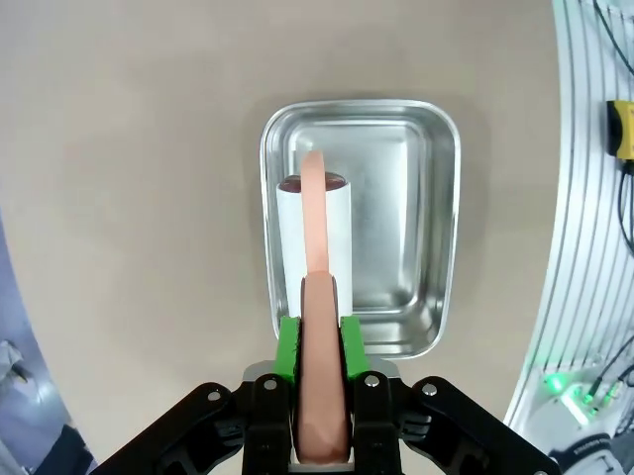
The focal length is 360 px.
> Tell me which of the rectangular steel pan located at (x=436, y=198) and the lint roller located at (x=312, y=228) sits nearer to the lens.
Should be the lint roller.
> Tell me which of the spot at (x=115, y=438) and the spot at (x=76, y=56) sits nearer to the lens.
Should be the spot at (x=76, y=56).
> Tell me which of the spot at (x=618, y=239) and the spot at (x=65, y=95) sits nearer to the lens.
Should be the spot at (x=65, y=95).
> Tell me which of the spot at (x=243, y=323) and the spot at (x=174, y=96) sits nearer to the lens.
Should be the spot at (x=174, y=96).
